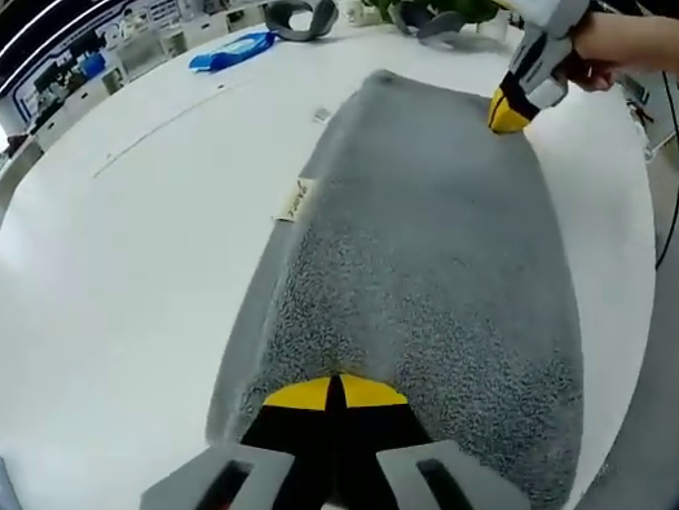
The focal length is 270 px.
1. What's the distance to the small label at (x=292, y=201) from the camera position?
Approx. 18.3 centimetres
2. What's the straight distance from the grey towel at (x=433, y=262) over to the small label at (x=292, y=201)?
Approx. 10.1 centimetres
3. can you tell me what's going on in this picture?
a grey towel is laid out on a white table, with one yellow-tipped gripper in front of the camera and another held by a hand at the far end of the towel.
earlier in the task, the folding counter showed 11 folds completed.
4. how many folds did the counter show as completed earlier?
the counter showed 11 folds completed.
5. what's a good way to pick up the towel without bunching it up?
pinch it gently by two corners and lift both evenly.
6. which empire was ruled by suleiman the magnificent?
the ottoman empire
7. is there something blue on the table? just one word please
yes
